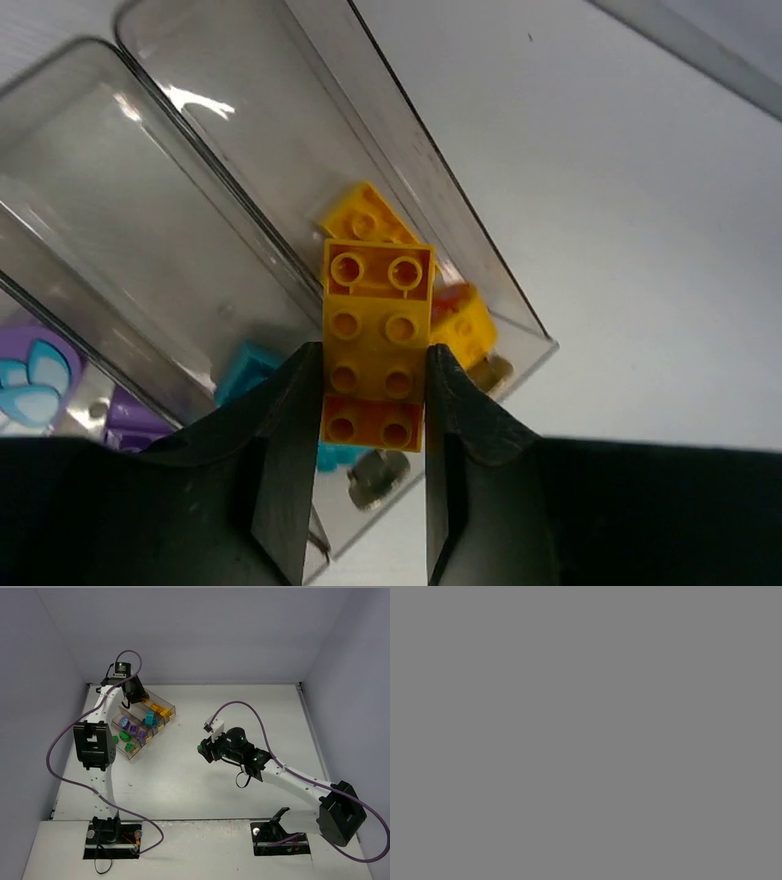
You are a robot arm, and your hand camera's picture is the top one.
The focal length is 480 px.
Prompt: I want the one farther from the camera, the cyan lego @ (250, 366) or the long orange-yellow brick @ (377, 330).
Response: The cyan lego, I'd say.

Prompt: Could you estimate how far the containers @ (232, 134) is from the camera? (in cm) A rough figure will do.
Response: Roughly 23 cm from the viewpoint.

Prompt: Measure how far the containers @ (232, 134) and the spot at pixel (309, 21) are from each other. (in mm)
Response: ~66 mm

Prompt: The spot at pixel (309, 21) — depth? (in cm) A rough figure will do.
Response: Maybe 23 cm.

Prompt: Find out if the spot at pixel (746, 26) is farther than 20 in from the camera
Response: no

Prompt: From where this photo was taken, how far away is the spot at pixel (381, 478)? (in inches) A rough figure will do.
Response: Its depth is about 10 in.

